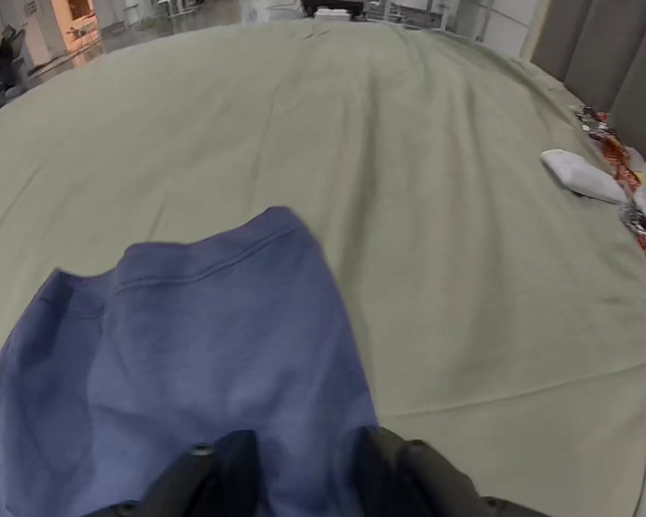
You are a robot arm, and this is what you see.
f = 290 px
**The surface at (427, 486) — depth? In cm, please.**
5.9

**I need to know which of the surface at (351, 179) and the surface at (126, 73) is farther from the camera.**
surface at (126, 73)

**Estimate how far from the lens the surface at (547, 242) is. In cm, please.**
16.1

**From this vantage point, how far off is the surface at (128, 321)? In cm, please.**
11.4

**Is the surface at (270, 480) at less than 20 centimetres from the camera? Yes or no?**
Yes

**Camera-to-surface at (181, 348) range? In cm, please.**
11.3

